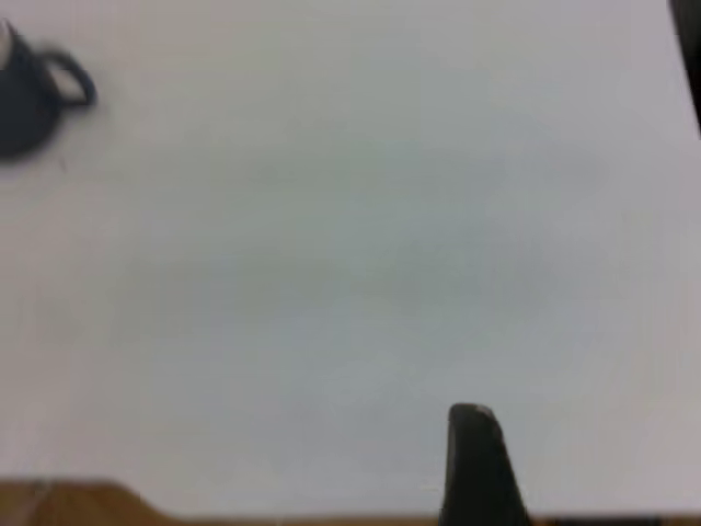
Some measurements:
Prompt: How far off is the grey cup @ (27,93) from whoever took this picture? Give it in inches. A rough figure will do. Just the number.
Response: 20

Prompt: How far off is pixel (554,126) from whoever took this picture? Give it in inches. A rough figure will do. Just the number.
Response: 21

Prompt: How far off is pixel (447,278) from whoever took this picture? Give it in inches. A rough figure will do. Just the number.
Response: 19

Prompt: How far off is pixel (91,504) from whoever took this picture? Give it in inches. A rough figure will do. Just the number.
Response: 17

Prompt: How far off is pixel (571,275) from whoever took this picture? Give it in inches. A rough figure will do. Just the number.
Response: 19

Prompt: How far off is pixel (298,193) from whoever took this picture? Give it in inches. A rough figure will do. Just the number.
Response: 20

